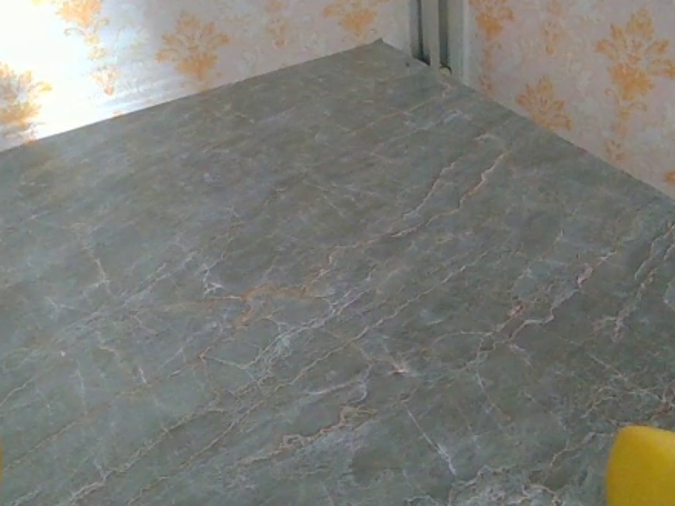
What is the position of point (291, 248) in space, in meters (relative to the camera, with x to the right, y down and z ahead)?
(-0.024, -0.002, 0.304)

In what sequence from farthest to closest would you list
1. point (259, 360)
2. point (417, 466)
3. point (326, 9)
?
1. point (326, 9)
2. point (259, 360)
3. point (417, 466)

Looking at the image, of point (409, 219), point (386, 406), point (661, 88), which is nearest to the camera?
point (386, 406)

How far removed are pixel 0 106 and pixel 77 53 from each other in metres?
0.07

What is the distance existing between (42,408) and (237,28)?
1.115 feet

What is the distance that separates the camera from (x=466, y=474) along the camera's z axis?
200mm

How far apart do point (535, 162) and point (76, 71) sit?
337 millimetres

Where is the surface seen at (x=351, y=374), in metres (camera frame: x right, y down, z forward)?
(0.005, 0.047, 0.237)

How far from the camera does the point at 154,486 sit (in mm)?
207

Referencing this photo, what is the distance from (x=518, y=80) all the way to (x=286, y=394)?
33.9 centimetres

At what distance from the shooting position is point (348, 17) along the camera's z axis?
50.5cm

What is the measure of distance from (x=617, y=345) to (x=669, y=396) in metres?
0.03

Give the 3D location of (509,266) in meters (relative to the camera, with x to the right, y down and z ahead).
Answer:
(0.077, 0.006, 0.276)

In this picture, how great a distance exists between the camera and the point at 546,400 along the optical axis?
219 millimetres

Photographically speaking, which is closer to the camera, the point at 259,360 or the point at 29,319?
the point at 259,360

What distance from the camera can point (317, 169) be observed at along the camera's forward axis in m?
0.36

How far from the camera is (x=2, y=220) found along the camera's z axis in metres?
0.36

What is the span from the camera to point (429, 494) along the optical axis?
0.20m

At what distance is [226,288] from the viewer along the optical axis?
0.29 m

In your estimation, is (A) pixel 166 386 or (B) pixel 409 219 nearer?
(A) pixel 166 386

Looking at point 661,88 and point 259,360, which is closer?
point 259,360

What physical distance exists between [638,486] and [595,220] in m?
0.23

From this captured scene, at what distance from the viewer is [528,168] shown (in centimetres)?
33.9
